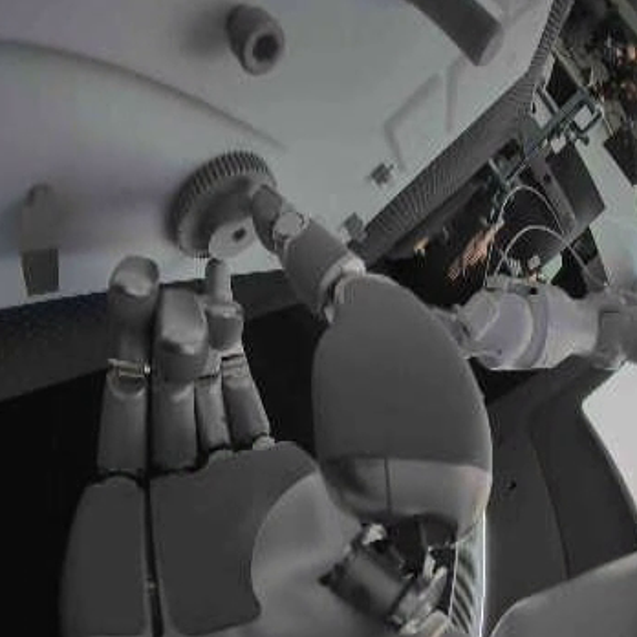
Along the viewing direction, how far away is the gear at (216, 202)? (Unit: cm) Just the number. 11.2
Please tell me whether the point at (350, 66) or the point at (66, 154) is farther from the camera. point at (350, 66)
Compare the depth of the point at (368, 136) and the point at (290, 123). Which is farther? point at (368, 136)
